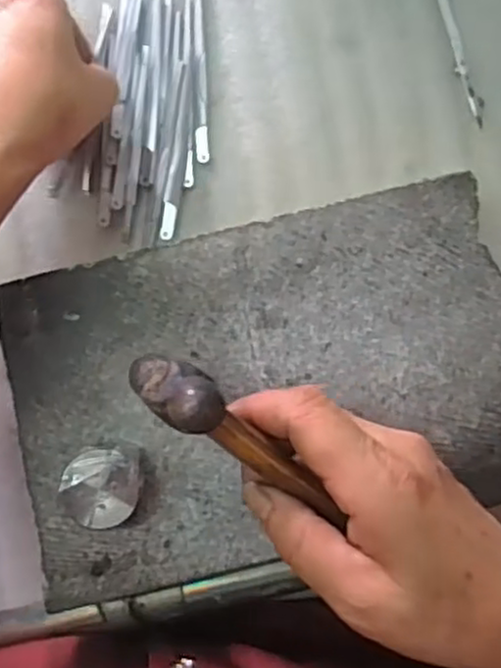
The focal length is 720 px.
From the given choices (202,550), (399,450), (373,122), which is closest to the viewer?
(399,450)

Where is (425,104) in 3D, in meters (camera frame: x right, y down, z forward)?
(0.095, -0.125, 0.385)

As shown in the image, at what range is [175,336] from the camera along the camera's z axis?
1.083 ft

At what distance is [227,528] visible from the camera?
331 millimetres

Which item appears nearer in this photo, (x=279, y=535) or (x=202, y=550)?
(x=279, y=535)

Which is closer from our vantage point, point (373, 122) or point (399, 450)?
point (399, 450)

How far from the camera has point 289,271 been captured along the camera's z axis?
330 millimetres

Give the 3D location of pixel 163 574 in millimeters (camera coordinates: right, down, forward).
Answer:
(-40, 108, 331)

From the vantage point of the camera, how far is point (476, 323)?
33.0cm

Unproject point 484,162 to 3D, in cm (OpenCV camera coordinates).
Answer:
(12.6, -9.3, 38.4)

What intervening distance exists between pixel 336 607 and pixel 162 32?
29.6cm

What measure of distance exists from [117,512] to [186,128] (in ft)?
0.657

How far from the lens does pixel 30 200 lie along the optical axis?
384mm

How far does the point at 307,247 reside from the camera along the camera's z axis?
330 millimetres

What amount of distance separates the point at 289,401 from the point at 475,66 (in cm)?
23.4

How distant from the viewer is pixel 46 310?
13.00 inches

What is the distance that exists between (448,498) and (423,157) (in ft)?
0.675

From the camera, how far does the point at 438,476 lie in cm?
25.5

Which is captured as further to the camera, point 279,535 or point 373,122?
point 373,122

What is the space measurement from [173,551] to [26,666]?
101 millimetres

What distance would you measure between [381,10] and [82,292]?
0.726 ft

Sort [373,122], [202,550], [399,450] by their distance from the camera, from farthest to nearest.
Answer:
[373,122]
[202,550]
[399,450]

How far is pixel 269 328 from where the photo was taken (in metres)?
0.330
